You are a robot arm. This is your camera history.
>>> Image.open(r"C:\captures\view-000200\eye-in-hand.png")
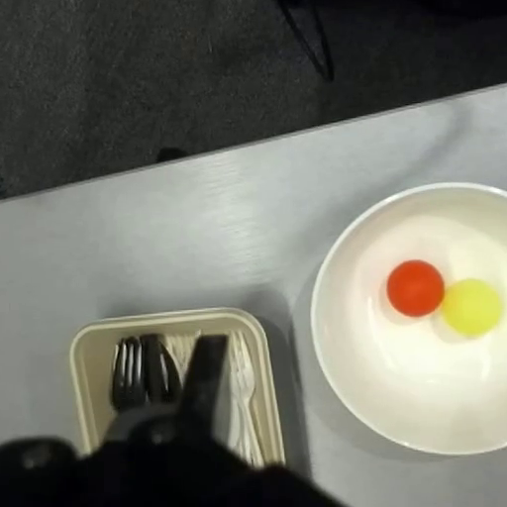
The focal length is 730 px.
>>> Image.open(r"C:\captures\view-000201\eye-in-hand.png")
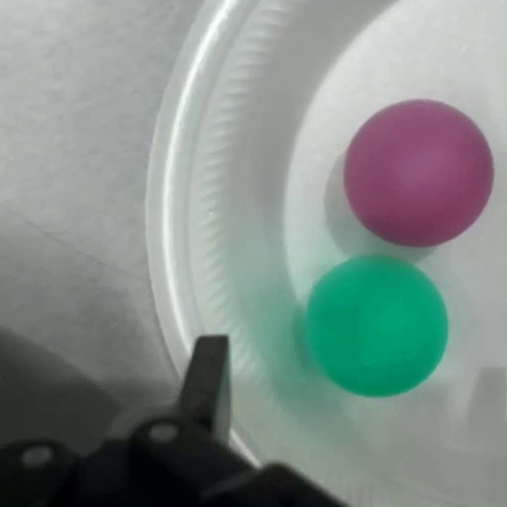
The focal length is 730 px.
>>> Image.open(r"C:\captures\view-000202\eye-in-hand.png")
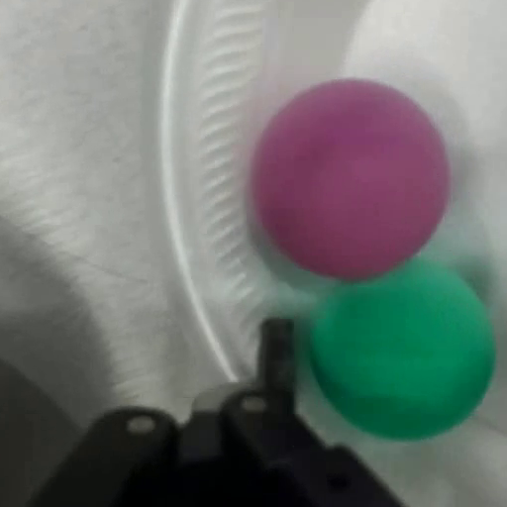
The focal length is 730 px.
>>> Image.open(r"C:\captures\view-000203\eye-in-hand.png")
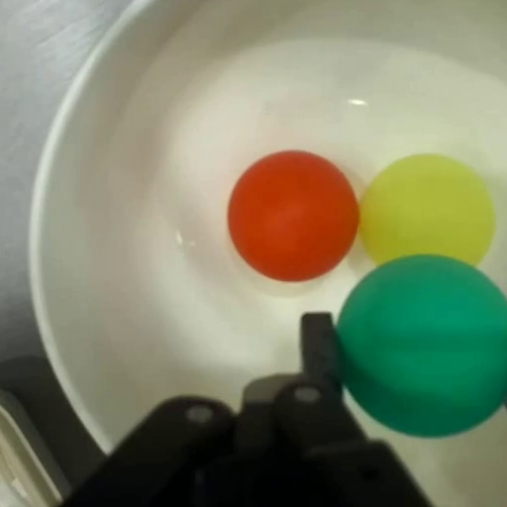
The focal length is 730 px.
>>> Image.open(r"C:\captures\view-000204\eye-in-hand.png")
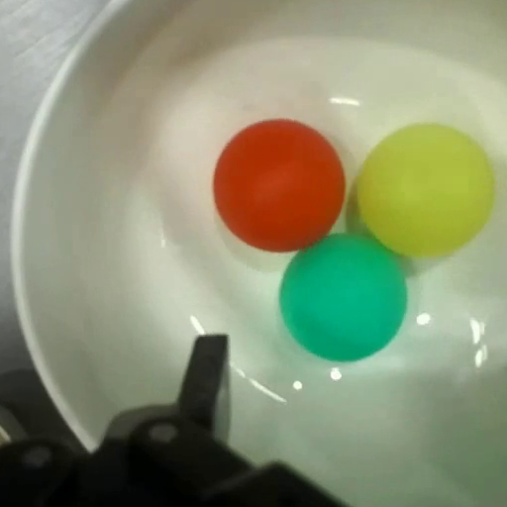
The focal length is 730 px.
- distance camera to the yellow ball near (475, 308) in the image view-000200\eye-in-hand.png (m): 0.489
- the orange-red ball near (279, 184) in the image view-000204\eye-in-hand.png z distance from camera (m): 0.209
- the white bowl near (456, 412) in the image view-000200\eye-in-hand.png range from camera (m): 0.504
